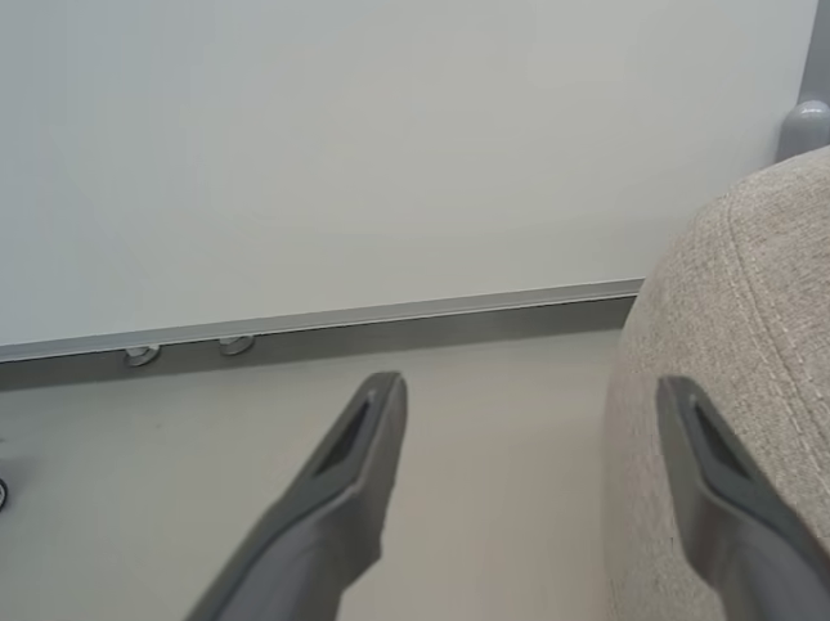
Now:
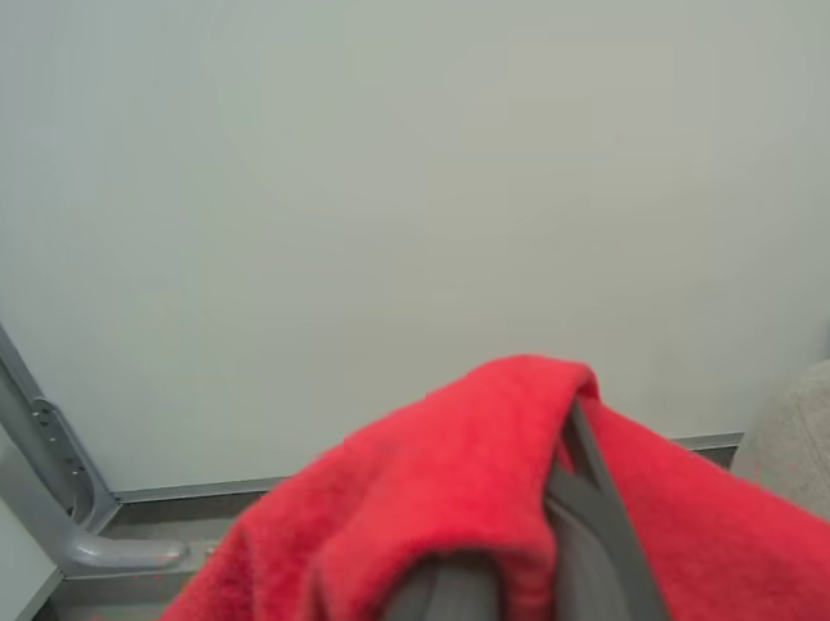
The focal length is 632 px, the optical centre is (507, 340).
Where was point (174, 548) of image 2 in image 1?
out of view
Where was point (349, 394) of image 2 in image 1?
[121, 228]
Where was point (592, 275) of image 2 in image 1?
[449, 50]
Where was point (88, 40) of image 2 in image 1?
out of view
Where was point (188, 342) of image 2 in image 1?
out of view
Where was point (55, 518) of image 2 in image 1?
out of view
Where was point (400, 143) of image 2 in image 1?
out of view
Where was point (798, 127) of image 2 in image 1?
out of view
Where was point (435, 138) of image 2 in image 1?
out of view
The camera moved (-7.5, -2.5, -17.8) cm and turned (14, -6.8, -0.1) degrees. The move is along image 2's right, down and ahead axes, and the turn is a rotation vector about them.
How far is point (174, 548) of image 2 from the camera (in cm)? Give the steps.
Same point in image 1: out of view, so can't triangulate
Estimated depth: about 73.3 cm
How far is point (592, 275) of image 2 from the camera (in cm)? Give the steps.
Same point in image 1: (449, 50)
Lens distortion: small
With the camera's turn undone = (449, 50) rotated by (-14, 6.8, 0.1) degrees = (526, 222)
Disparity in x = 526 - 592 = -66 px
Pixels from centre = 526 - 507 = 19 px
Depth = (focal length * move right - pixels from centre * move ahead) / disparity = (632 * (-7.5) - 19 * (-17.8)) / (-66) = (-4740 - (-338.2)) / (-66) = -4401.8 / (-66) = 66.7 cm
